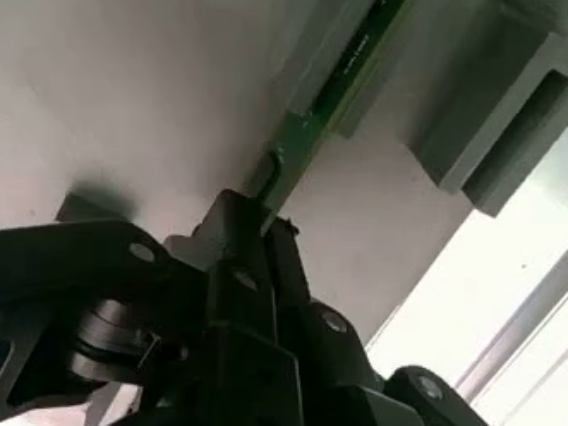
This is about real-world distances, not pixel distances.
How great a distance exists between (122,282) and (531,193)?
11.5 centimetres

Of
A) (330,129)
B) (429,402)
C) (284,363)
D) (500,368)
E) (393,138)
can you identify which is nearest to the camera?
(284,363)

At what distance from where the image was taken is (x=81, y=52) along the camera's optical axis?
0.486 ft

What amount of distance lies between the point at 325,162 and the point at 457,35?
39mm

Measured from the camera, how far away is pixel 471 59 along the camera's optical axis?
0.157 m

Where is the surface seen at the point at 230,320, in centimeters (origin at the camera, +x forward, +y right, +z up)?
(10.7, -0.8, -1.7)

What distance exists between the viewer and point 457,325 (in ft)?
0.643

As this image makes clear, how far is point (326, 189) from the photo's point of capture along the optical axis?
16.7 centimetres

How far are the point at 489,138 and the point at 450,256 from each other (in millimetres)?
50

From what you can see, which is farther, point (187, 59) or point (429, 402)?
point (187, 59)

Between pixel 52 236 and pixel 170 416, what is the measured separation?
0.122 feet

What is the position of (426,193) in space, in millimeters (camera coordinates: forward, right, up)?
(170, 34, 4)

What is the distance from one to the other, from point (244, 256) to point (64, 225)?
3.7cm

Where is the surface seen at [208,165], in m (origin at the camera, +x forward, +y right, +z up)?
(0.162, -0.018, 0.011)

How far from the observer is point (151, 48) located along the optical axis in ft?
0.490

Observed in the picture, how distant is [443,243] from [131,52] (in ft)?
0.292

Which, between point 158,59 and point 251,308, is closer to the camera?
point 251,308

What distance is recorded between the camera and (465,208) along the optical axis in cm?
17.3

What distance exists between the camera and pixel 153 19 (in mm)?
147

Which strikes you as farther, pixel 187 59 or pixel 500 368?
pixel 500 368

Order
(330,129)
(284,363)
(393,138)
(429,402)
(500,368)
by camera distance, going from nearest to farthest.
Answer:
(284,363), (429,402), (330,129), (393,138), (500,368)

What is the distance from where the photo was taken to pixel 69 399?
0.108m

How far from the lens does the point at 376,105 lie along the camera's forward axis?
0.520 feet
